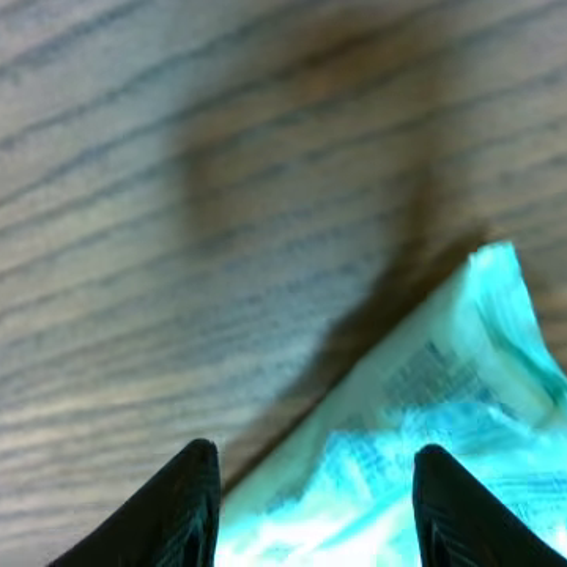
axial distance tip to the teal packet: 19 millimetres
the teal packet above/below tool axis (wrist cam): 5 millimetres up
lateral correction for the teal packet: 30 millimetres to the right
